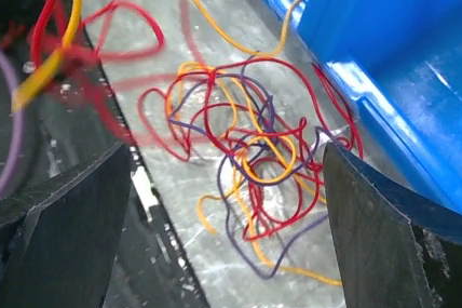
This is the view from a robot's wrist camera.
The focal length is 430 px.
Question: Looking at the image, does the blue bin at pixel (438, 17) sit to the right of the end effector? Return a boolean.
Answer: True

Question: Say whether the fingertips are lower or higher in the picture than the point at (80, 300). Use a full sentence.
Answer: In the picture, the fingertips appear higher than the point at (80, 300).

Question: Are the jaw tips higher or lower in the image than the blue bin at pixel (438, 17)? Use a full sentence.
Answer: The jaw tips are lower in the image.

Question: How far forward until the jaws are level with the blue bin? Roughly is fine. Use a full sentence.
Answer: The approach-axis offset between the TCP and the blue bin is 124mm.

